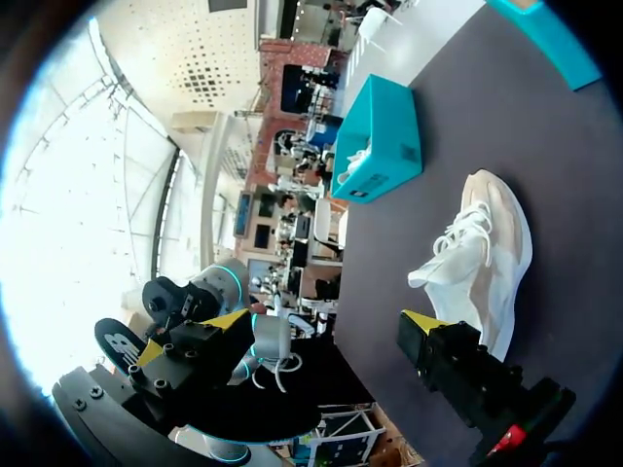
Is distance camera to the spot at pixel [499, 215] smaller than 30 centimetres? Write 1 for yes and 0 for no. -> 1
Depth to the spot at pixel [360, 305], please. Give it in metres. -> It's about 0.710 metres away.
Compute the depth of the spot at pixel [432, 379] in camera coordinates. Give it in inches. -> Its depth is about 2.4 inches.
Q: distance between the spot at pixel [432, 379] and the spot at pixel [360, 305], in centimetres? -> roughly 67.9 centimetres
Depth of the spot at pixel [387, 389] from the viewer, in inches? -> Its depth is about 16.6 inches.
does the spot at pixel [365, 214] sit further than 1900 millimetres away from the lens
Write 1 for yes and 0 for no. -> 0
